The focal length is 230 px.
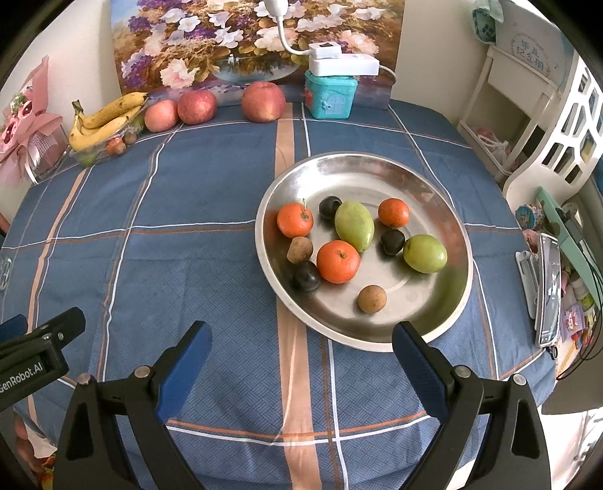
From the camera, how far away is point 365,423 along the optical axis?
0.159m

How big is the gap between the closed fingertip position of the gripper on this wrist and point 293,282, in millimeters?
80

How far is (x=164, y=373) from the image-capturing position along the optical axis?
0.207ft

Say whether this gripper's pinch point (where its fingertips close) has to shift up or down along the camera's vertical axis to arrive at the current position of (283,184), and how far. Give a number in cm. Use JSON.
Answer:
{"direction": "up", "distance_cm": 11.7}

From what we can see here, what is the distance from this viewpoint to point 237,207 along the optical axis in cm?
25.9

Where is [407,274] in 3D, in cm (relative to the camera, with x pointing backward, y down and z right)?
(-22.9, 1.7, 11.5)

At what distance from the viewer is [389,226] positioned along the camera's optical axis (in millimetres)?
256

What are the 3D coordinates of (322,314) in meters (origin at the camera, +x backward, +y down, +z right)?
(-0.198, 0.049, 0.020)

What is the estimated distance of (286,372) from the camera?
0.181 meters

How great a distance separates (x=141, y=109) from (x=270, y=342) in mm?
489

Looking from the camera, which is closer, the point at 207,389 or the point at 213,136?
the point at 207,389

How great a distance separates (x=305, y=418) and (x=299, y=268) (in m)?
0.134

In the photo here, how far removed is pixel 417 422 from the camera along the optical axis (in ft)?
0.512

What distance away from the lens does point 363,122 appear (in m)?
0.367

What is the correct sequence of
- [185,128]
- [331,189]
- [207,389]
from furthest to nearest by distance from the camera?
[185,128] → [331,189] → [207,389]

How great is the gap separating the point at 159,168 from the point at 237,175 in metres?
0.143

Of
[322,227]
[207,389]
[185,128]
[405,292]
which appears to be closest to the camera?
[207,389]

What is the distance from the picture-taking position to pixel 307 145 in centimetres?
30.7

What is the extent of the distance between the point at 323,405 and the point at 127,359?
0.645 feet

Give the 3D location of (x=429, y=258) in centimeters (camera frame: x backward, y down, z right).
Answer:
(-20.5, 0.0, 12.8)

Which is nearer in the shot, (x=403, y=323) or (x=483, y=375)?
(x=403, y=323)

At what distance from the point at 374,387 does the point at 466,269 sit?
154mm

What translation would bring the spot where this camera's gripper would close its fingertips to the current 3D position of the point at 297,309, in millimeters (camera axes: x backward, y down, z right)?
(-47, 3, -3)

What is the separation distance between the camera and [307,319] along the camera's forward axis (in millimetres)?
173

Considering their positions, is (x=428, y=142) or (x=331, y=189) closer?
(x=331, y=189)

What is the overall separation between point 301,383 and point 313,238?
5.73 inches

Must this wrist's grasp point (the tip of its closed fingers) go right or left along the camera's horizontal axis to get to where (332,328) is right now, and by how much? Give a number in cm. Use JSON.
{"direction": "right", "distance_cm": 2.4}
